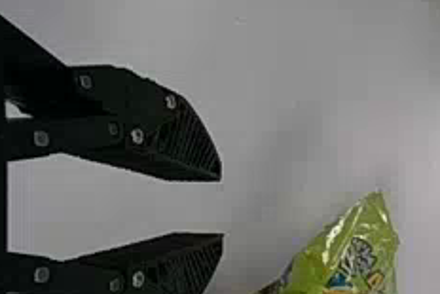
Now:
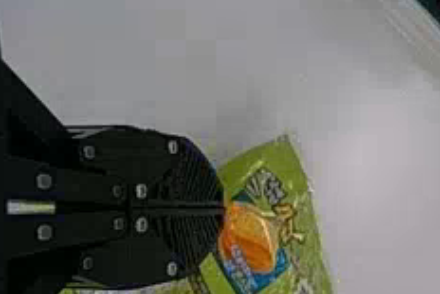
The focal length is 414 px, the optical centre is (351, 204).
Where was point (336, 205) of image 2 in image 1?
[414, 244]
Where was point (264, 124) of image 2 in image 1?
[344, 158]
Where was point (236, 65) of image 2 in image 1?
[320, 98]
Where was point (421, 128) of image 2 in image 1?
out of view
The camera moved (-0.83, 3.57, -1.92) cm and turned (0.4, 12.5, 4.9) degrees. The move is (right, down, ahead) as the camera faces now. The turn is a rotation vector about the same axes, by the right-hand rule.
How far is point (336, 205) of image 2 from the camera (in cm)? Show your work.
Match in image 1: (414, 244)
Lens distortion: small
Without the rotation = (414, 244) rotated by (-0.4, -12.5, -4.9) degrees = (327, 245)
Shift in y = 245 - 205 = 40 px
Pixels from centre = 245 - 204 = 41 px
Depth = (focal length * move down - pixels from centre * move ahead) / shift = (414 * 3.57 - 41 * (-1.92)) / 40 = (1477.98 - (-78.72)) / 40 = 1556.7 / 40 = 38.9 cm
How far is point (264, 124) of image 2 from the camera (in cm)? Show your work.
Match in image 1: (344, 158)
Lens distortion: small
Without the rotation = (344, 158) rotated by (-0.4, -12.5, -4.9) degrees = (248, 164)
Shift in y = 164 - 124 = 40 px
Pixels from centre = 164 - 204 = -40 px
Depth = (focal length * move down - pixels from centre * move ahead) / shift = (414 * 3.57 - (-40) * (-1.92)) / 40 = (1477.98 - 76.8) / 40 = 1401.18 / 40 = 35.0 cm
